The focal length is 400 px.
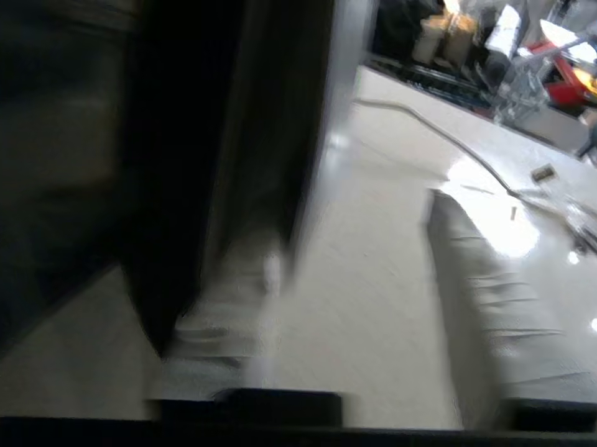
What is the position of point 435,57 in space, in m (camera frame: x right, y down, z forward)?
(0.372, -0.452, 1.057)

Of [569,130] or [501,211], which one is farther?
[569,130]

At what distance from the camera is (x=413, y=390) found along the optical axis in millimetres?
278

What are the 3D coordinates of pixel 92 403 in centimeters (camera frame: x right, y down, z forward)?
(-10.8, 9.4, 21.3)

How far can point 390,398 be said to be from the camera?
27.0 centimetres

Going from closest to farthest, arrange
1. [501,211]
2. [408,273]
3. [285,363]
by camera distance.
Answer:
[285,363] < [408,273] < [501,211]

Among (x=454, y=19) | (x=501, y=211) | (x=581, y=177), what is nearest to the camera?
(x=501, y=211)

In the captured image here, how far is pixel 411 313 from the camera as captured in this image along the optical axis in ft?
1.091

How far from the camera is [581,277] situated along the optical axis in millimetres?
429

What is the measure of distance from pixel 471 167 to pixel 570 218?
0.144 meters

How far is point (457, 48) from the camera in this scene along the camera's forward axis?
103.3 centimetres

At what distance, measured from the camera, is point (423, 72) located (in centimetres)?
106.0

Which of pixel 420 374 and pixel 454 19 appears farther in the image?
pixel 454 19

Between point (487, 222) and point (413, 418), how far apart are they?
266mm

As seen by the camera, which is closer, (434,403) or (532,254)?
(434,403)

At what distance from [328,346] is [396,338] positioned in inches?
2.30

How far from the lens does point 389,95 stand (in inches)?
23.44

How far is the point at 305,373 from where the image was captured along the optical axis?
0.271m

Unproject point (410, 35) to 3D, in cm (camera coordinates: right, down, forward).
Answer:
(29.7, -49.8, 103.5)

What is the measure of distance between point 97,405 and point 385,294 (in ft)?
0.737

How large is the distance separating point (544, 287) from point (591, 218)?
7.82 inches

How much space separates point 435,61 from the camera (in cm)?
106.1

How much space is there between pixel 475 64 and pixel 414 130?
2.097ft
